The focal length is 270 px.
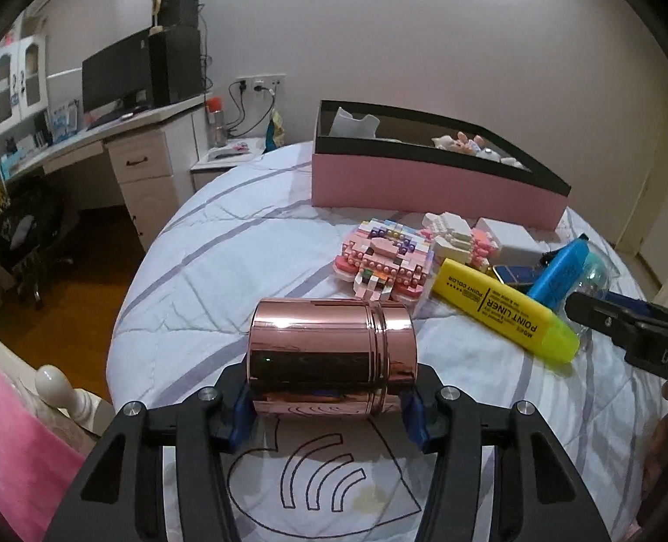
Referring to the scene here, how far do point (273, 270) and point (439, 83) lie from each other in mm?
1438

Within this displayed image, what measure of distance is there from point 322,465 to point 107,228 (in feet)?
6.771

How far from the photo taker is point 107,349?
774 millimetres

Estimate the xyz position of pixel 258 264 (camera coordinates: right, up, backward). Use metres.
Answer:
(-0.045, 0.004, -0.154)

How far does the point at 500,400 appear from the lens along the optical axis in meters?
0.098

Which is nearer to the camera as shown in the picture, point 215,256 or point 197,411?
point 197,411

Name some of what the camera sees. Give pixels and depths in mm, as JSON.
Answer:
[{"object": "rose-gold metal can", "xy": [331, 354], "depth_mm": 80}, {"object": "white striped cloth", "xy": [228, 269], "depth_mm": 149}, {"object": "desk", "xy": [128, 160], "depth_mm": 744}]

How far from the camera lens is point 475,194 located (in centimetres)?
20.8

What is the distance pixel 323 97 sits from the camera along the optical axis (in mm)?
1122

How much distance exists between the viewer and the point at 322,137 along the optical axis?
0.179 metres

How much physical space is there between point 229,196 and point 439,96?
1380mm

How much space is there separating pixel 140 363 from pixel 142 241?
4.032 feet

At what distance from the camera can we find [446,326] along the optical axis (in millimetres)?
131

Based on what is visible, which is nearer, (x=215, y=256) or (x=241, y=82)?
(x=215, y=256)

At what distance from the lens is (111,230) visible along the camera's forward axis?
134.1 centimetres

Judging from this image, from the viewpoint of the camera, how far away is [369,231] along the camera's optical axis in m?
0.154

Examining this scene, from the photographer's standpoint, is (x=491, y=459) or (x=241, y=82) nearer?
(x=491, y=459)

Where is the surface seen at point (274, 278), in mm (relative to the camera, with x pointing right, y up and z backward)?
(-33, -4, -147)
